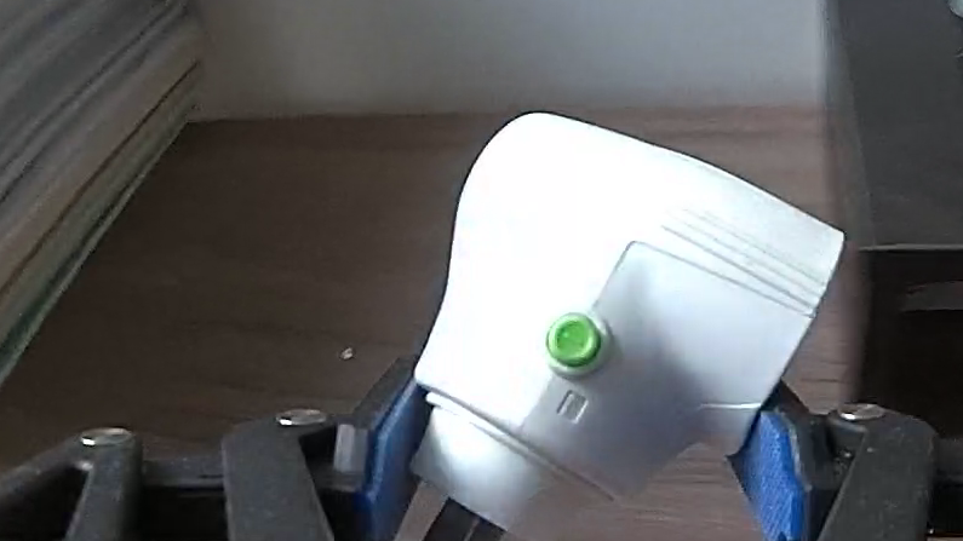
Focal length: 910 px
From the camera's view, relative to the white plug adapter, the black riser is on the right.
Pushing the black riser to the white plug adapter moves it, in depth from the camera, closer
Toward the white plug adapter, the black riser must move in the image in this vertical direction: down.
